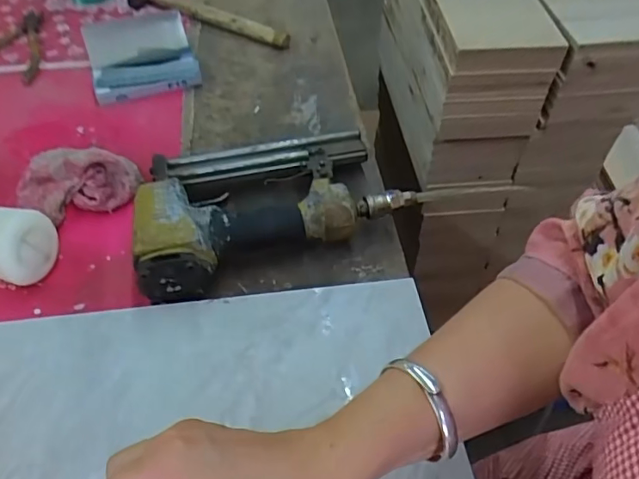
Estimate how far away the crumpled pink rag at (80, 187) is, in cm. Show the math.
Edges: (16, 204), (139, 170)
True size ≈ 12.7 cm
Size in pixels = sqrt((139 - 16)^2 + (204 - 170)^2) = 128 px
Focal length ≈ 540 px
Distance = focal length * true size / size in pixels = 540 * 12.7 / 128 = 53.6 cm
